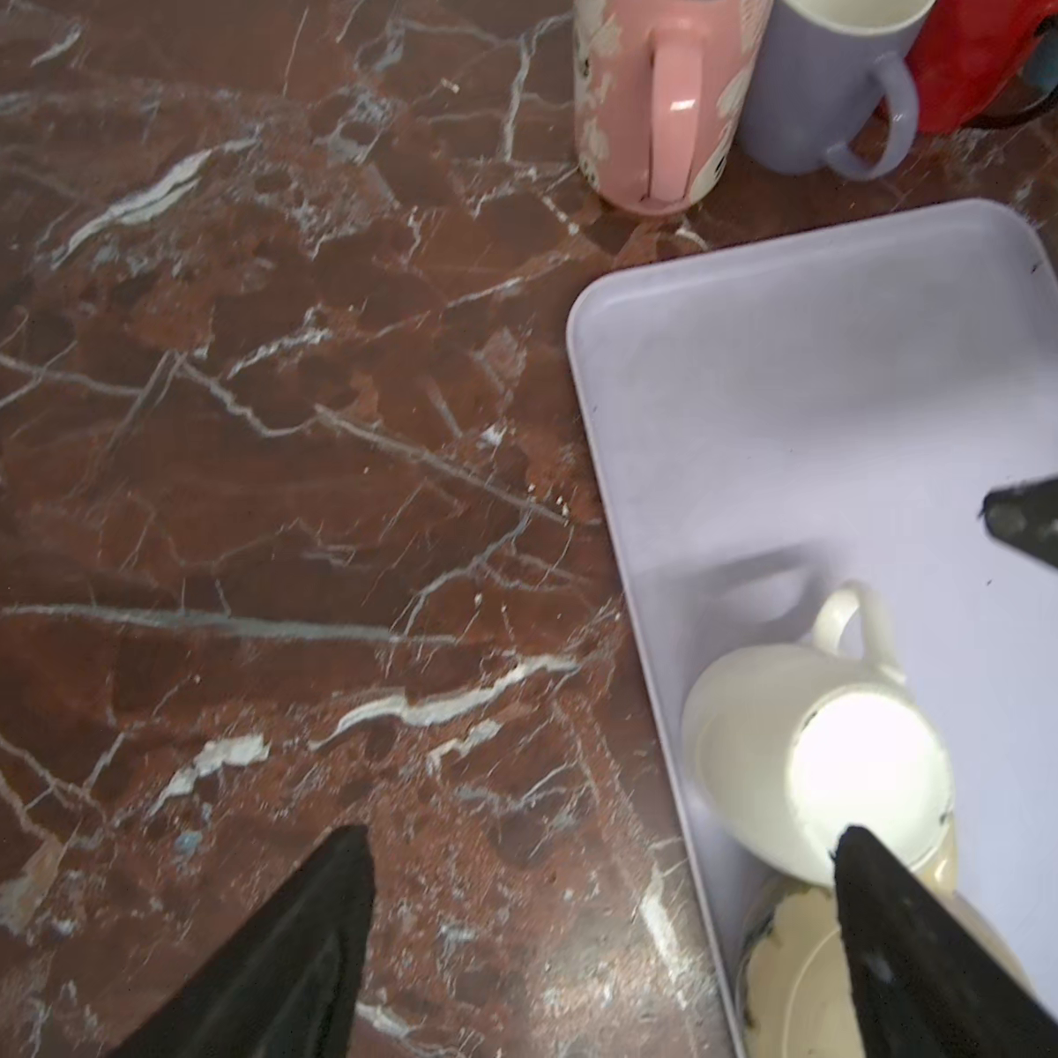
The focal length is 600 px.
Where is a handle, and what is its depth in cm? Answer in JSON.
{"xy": [892, 75], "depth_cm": 27.2}
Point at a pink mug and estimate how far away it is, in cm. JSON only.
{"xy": [663, 56], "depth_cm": 22.4}
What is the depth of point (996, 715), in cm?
28.9
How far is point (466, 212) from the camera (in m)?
0.330
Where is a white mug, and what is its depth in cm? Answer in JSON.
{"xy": [816, 751], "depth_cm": 18.1}
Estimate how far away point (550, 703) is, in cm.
28.1
